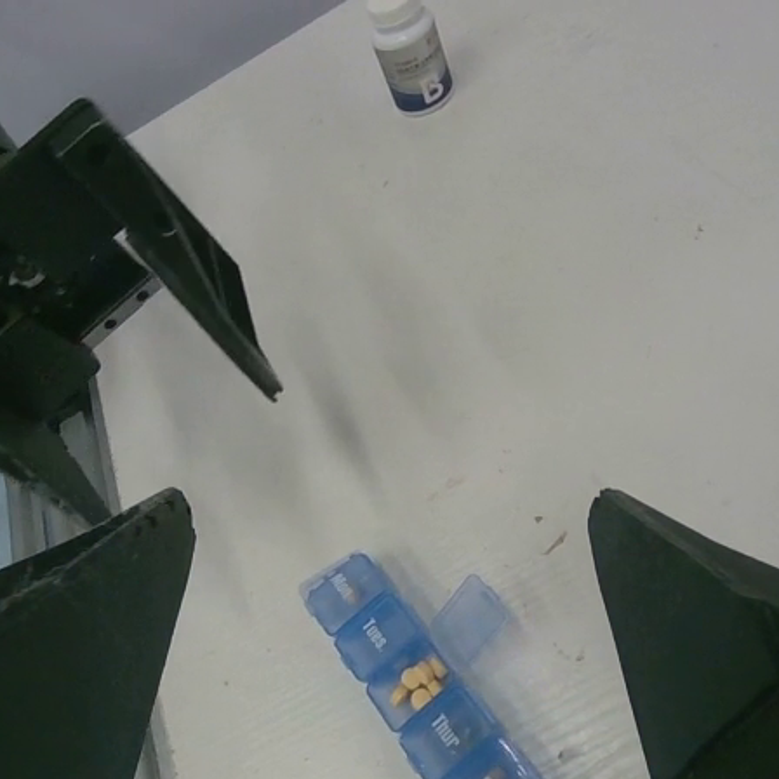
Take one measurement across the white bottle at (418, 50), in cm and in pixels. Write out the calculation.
Real span ≈ 4.9 cm
Endpoints: (380, 62), (440, 44)
Apparent span = √((440 - 380)² + (62 - 44)²) = 63 px
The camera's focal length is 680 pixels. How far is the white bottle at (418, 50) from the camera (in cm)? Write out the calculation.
Depth = focal length · real span / apparent span = 680 · 4.9 / 63 = 52.9 cm
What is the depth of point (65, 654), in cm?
9.1
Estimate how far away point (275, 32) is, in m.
0.767
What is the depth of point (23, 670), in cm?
8.1
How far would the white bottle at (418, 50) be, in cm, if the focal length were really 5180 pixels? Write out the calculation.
Depth = focal length · real span / apparent span = 5180 · 4.9 / 63 = 402.9 cm
